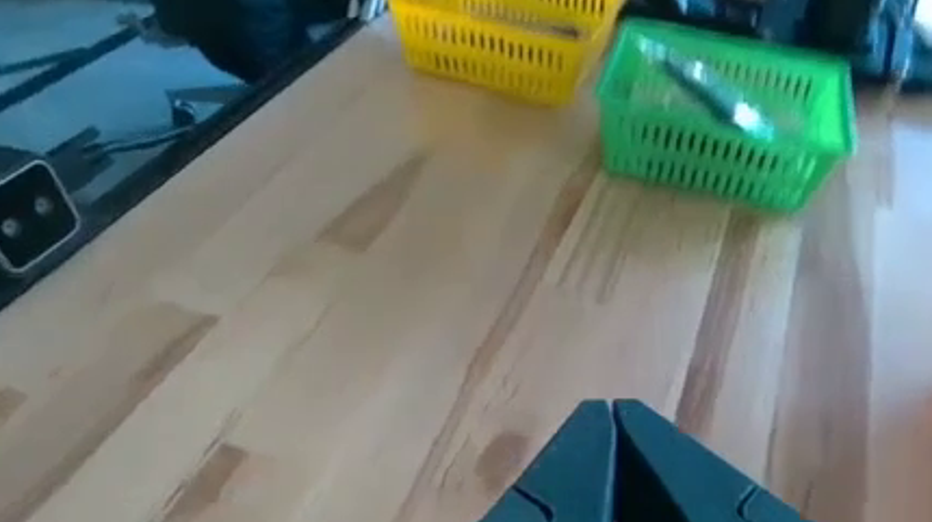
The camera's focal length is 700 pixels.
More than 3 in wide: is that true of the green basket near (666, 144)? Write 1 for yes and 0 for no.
1
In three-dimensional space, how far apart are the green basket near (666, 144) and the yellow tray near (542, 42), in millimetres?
121 mm
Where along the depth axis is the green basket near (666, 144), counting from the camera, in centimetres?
42.7 cm
